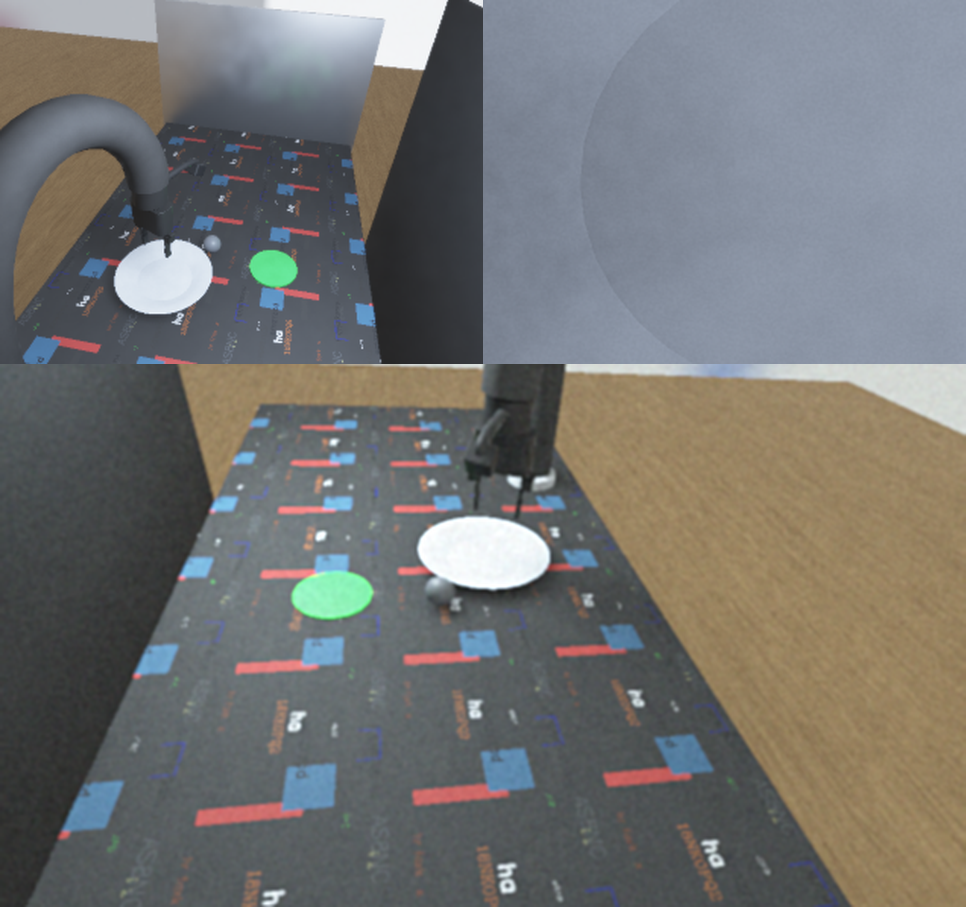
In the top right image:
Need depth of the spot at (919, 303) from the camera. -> approximately 23.4 centimetres
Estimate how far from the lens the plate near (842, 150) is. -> approximately 21.6 centimetres
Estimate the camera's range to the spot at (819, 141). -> approximately 21.5 centimetres
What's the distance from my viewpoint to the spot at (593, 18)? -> approximately 19.9 centimetres
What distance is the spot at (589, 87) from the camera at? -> approximately 20.9 centimetres
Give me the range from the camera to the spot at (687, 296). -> approximately 23.5 centimetres
